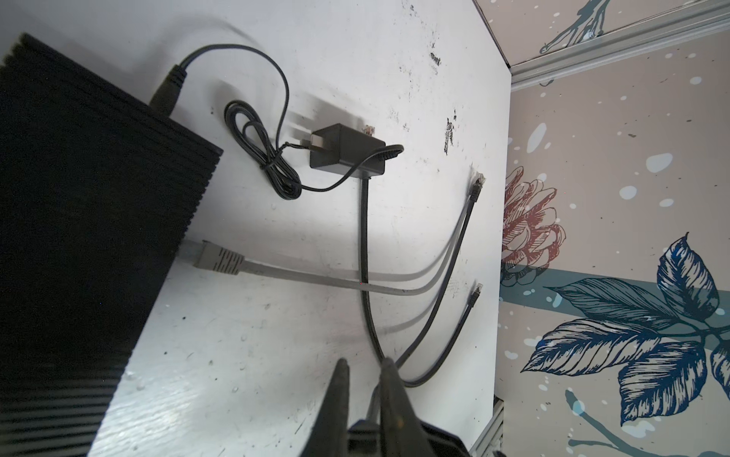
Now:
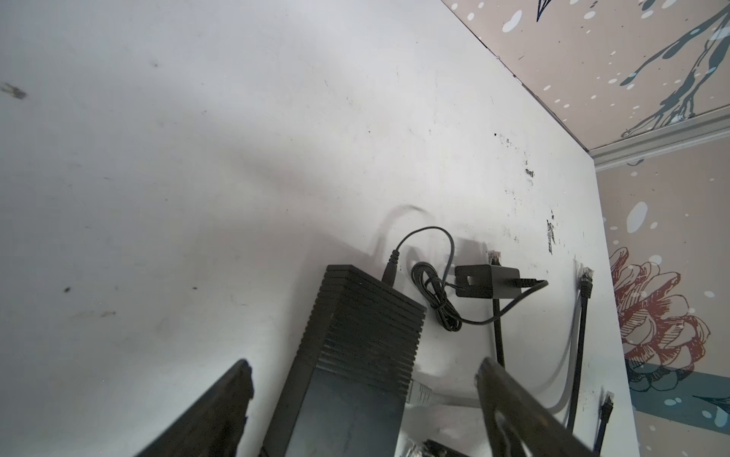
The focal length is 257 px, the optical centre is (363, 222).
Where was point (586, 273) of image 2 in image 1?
[479, 179]
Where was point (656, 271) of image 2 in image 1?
[540, 188]
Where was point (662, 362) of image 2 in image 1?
[528, 263]
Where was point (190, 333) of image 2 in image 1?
out of view
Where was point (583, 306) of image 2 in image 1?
[469, 208]
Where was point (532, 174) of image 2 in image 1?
[438, 61]
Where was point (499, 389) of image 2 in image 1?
on the gripper
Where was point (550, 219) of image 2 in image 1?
[451, 119]
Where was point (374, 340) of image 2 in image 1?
[99, 169]
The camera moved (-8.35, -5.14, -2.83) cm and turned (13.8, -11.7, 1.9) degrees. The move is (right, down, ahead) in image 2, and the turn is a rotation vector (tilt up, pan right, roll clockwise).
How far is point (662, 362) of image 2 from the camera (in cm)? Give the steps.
Match in image 1: (528, 263)
Lens distortion: small, but non-square pixels can throw off triangulation
Estimated depth: about 49.1 cm
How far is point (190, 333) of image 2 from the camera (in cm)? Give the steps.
Match in image 1: out of view, so can't triangulate
Estimated depth: about 11.8 cm
